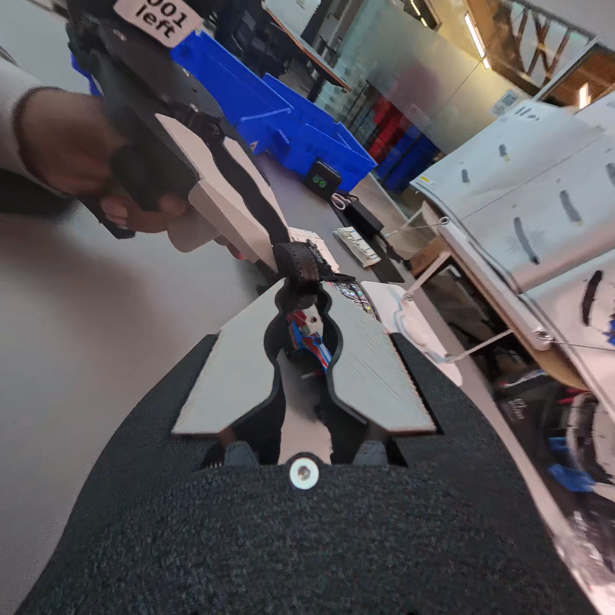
How far back from the lens is the spot at 105,241 in metres?

0.241 m.

How far is it from the spot at 405,72 over to the spot at 16,324 in metres?

Estimated: 5.710 m.

What's the distance from my viewpoint to the spot at 16,324 in metres?

The depth is 0.170 m.

i need the depth for the spot at 609,379
Give it in metres.

Close to 0.269 m.

